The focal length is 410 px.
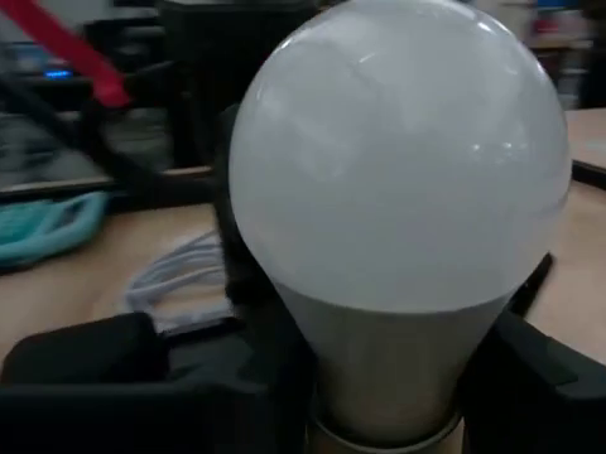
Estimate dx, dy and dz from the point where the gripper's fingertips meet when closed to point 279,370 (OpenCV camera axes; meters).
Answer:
(-0.023, 0.004, -0.042)

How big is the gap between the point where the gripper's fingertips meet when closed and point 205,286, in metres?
0.213

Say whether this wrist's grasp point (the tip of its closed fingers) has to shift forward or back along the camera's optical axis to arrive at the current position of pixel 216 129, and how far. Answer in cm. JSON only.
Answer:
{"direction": "forward", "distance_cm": 7.2}

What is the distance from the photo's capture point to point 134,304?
0.945 ft

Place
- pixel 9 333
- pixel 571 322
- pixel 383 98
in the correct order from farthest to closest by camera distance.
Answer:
1. pixel 9 333
2. pixel 571 322
3. pixel 383 98

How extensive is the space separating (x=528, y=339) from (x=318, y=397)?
45 mm

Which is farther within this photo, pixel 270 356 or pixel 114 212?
pixel 114 212

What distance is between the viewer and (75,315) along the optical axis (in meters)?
0.282

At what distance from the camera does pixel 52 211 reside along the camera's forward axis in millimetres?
417

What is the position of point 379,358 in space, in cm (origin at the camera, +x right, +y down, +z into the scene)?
(1.2, 2.1, 6.5)

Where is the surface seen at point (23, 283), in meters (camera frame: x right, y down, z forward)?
(-0.214, 0.043, 0.332)

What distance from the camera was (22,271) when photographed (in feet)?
1.146

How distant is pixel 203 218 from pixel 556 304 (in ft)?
1.078

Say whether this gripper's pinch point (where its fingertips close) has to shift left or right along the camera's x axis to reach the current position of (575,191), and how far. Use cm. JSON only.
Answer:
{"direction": "right", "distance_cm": 29.3}

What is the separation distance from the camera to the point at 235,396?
0.049m

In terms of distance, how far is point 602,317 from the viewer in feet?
0.762

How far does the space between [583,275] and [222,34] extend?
0.282m

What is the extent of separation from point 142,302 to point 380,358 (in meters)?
0.257

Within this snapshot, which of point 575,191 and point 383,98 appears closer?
point 383,98

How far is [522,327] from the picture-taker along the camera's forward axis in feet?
0.248

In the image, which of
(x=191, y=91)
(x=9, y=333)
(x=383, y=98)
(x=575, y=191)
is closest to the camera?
(x=383, y=98)

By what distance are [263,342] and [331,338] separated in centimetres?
1.3

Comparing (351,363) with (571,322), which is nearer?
(351,363)

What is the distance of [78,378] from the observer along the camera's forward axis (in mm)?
112

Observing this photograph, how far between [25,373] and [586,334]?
0.844ft

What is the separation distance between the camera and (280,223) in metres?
0.061

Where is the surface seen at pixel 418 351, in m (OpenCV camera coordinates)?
(0.018, 0.019, 0.063)
